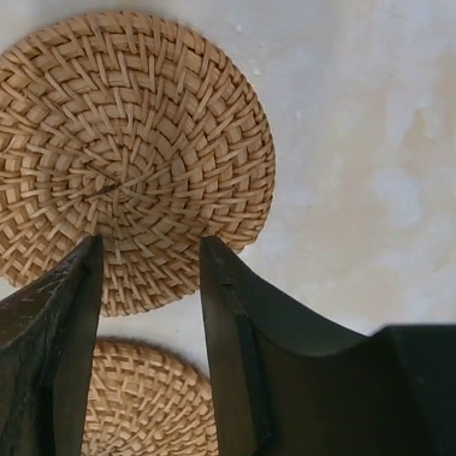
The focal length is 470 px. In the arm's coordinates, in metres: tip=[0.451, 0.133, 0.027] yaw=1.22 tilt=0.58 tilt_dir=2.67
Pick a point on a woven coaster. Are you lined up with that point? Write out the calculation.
Woven coaster: at (113, 125)
Where the gripper would land: (151, 239)
Gap right in the picture ≈ -0.011 m
Gap up in the picture ≈ 0.036 m
Picture right, in the arm's axes = (cos(yaw), sin(yaw)) = (cos(1.22), sin(1.22)) = (0.344, 0.939)
Picture up, in the arm's axes = (-sin(yaw), cos(yaw)) = (-0.939, 0.344)
Move = gap right × picture right + gap up × picture up = -0.011 × (0.344, 0.939) + 0.036 × (-0.939, 0.344) = (-0.038, 0.002) m
Goal = tip + move = (0.451, 0.133) + (-0.038, 0.002) = (0.413, 0.135) m
Length of the move = √((-0.038)² + 0.002²) = 0.038 m
Lined up (within 0.02 m)? 0.038 ≥ 0.02, so no
